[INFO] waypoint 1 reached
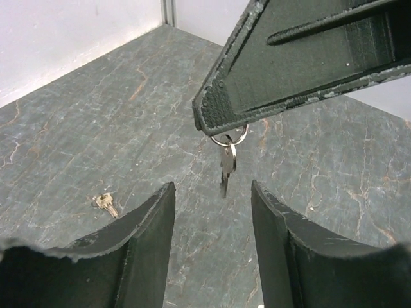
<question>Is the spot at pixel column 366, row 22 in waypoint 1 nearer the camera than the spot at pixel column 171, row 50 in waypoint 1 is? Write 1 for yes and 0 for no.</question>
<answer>1</answer>
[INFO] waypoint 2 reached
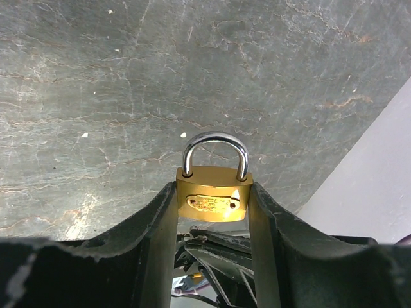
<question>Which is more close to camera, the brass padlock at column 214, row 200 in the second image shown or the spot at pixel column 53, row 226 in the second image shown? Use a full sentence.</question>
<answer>Of the brass padlock at column 214, row 200 in the second image shown and the spot at pixel column 53, row 226 in the second image shown, the camera is closer to the brass padlock at column 214, row 200 in the second image shown.</answer>
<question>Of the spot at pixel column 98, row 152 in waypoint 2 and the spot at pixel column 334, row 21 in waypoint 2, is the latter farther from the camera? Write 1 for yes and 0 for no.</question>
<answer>1</answer>
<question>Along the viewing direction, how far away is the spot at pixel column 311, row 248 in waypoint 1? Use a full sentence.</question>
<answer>From where the picture was taken, the spot at pixel column 311, row 248 in waypoint 1 is about 64 mm away.</answer>
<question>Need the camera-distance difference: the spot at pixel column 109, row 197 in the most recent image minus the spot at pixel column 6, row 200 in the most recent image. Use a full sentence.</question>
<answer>The depth of the spot at pixel column 109, row 197 in the most recent image minus the depth of the spot at pixel column 6, row 200 in the most recent image comes out to 60 mm.</answer>
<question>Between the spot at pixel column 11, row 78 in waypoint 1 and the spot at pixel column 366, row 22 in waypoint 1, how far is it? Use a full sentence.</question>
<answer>The distance from the spot at pixel column 366, row 22 in waypoint 1 to the spot at pixel column 11, row 78 in waypoint 1 is 619 mm.</answer>
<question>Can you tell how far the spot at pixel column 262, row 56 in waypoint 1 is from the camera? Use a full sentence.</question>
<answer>The z-distance from the camera to the spot at pixel column 262, row 56 in waypoint 1 is 91 mm.</answer>
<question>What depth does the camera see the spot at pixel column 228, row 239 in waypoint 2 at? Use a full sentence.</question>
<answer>Relative to the camera, the spot at pixel column 228, row 239 in waypoint 2 sits at a depth of 173 mm.</answer>
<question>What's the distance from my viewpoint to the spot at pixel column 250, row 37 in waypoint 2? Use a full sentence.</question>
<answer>Along the camera's viewing axis, the spot at pixel column 250, row 37 in waypoint 2 is 265 mm out.</answer>
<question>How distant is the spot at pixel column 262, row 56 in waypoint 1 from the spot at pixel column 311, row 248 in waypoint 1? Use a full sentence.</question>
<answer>From the spot at pixel column 311, row 248 in waypoint 1 to the spot at pixel column 262, row 56 in waypoint 1 it is 61 mm.</answer>
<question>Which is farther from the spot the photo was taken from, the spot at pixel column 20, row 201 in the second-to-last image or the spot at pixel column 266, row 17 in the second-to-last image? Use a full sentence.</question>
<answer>Between the spot at pixel column 20, row 201 in the second-to-last image and the spot at pixel column 266, row 17 in the second-to-last image, the one lying at greater depth is the spot at pixel column 20, row 201 in the second-to-last image.</answer>
